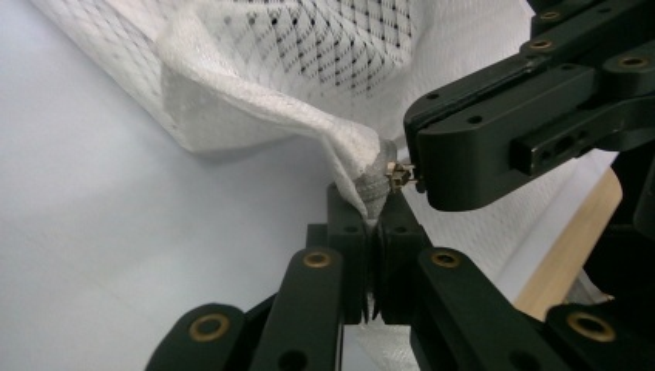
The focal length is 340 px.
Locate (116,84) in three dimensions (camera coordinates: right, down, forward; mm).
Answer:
(-93, -45, 147)

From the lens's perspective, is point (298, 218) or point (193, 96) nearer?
point (193, 96)

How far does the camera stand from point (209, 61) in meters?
0.096

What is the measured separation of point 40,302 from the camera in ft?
0.366

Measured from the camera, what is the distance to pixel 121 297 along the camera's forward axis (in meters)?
0.122

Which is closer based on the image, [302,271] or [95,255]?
[302,271]

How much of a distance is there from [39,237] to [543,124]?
0.159 m

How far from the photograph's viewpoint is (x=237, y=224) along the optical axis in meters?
0.150

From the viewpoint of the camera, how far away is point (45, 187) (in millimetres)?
122

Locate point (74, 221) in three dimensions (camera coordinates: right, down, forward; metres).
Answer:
(-0.094, 0.013, 0.123)

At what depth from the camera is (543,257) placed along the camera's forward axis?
25.4cm

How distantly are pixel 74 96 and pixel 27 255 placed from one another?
6.5 cm

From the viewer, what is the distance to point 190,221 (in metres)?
0.141

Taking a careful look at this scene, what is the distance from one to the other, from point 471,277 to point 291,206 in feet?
0.367

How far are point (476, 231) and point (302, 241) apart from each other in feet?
0.405

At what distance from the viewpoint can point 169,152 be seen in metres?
0.146

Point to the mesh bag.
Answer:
(255, 99)
